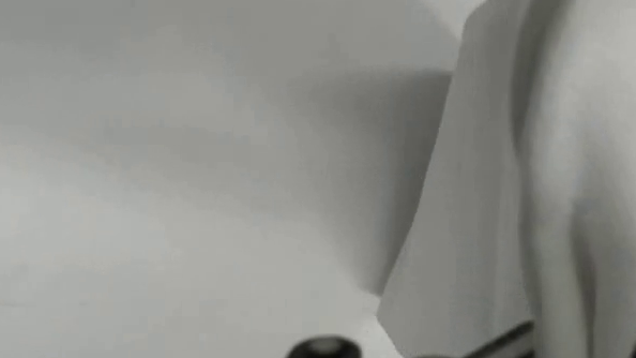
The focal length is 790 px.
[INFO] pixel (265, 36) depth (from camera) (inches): 14.2
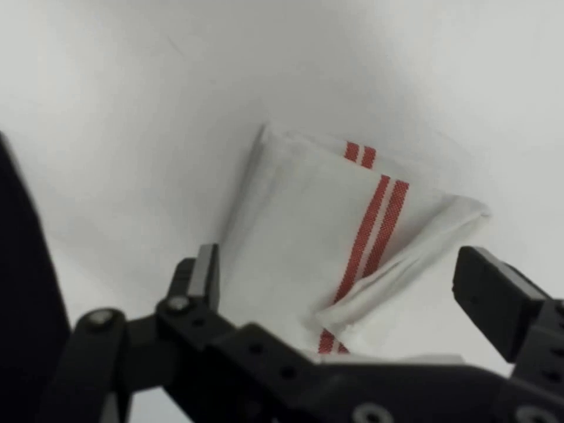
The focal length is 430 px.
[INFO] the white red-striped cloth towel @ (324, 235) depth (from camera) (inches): 12.3
